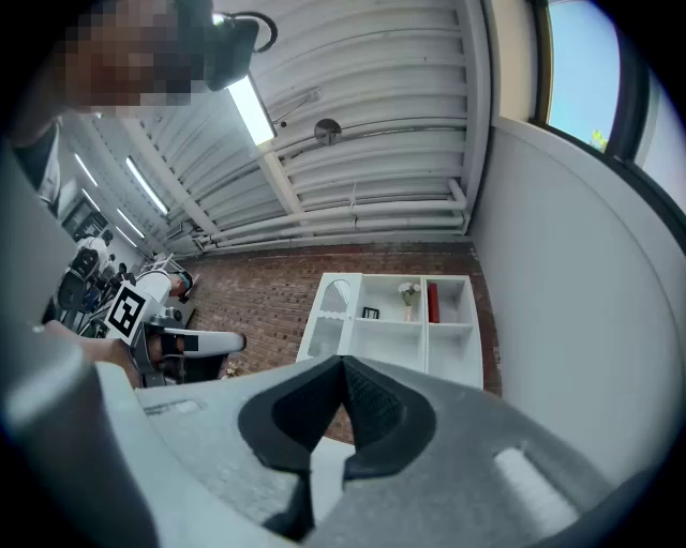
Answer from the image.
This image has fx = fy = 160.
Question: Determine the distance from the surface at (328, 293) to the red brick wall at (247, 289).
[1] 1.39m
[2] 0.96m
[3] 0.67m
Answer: [1] 1.39m

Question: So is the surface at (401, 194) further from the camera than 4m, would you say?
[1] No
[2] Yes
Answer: [1] No

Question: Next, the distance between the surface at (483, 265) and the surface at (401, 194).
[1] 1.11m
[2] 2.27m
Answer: [1] 1.11m

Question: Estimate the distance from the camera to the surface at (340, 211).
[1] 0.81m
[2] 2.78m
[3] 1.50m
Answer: [3] 1.50m

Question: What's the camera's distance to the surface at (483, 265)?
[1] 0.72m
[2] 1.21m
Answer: [2] 1.21m

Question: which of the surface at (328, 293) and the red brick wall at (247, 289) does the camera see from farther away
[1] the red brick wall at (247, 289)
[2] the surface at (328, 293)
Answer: [1] the red brick wall at (247, 289)

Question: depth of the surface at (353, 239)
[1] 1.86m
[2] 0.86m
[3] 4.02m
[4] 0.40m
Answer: [1] 1.86m

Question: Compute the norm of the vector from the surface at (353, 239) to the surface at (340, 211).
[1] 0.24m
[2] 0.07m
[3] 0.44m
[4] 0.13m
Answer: [3] 0.44m

